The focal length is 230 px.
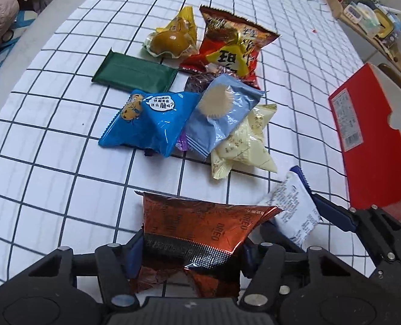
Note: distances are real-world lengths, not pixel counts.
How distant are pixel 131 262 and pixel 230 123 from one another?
0.137 metres

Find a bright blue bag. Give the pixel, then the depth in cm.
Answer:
[149,124], 17.6 cm

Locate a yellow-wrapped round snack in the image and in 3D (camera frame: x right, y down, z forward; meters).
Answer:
(170,40), at (-0.033, -0.146, 0.239)

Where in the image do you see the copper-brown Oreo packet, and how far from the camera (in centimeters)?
(207, 223), 12.6 centimeters

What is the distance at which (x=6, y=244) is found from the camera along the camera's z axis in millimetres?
135

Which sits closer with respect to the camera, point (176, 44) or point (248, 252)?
point (248, 252)

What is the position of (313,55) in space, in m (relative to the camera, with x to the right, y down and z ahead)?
(0.239, -0.230, 0.395)

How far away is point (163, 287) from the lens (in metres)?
0.165

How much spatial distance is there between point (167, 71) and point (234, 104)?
9.8 centimetres

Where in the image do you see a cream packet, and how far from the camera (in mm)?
[243,145], 197 mm

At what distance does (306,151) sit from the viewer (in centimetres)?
27.1

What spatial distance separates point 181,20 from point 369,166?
1.032 feet

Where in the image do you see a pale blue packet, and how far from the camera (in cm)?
(219,115), 19.3 cm

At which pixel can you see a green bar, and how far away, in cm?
(134, 74), 22.7 cm

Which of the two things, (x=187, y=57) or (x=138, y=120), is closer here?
(x=138, y=120)

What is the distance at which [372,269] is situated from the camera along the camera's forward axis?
0.241 m

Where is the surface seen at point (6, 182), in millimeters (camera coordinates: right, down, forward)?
(-182, 15, 154)

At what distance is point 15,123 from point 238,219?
233 millimetres

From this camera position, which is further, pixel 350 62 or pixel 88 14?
pixel 350 62

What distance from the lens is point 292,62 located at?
35.0cm

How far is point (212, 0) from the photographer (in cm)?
36.6

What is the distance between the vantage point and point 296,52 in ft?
1.227

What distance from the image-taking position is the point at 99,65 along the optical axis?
0.231m
